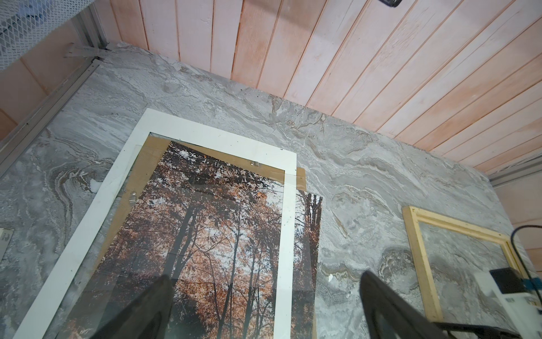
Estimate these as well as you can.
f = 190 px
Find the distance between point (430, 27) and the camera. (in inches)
13.8 in
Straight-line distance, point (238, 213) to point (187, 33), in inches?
14.3 in
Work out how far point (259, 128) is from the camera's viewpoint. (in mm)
417 mm
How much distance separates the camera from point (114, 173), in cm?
28.6 cm
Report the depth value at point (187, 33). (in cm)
39.4 cm
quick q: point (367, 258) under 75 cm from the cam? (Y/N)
Y
